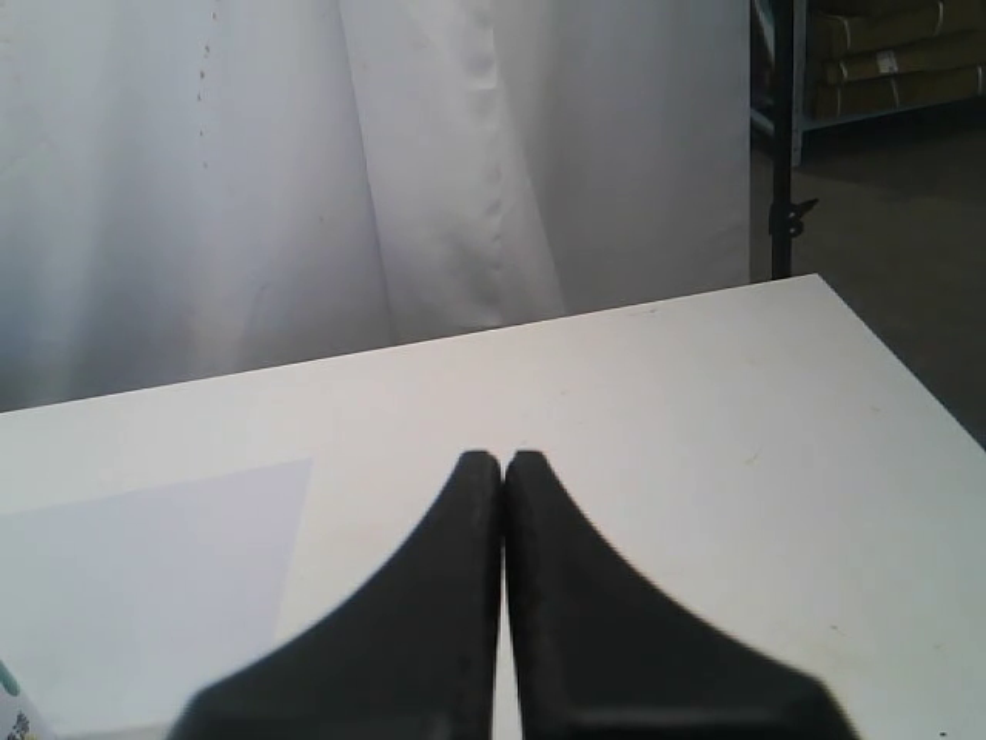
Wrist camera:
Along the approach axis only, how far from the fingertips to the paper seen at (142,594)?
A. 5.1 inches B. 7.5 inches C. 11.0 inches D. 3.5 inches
C
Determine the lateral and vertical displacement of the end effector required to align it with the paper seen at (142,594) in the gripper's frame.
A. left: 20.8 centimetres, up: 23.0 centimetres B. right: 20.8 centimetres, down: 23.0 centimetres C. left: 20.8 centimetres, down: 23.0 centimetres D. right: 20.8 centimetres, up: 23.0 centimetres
C
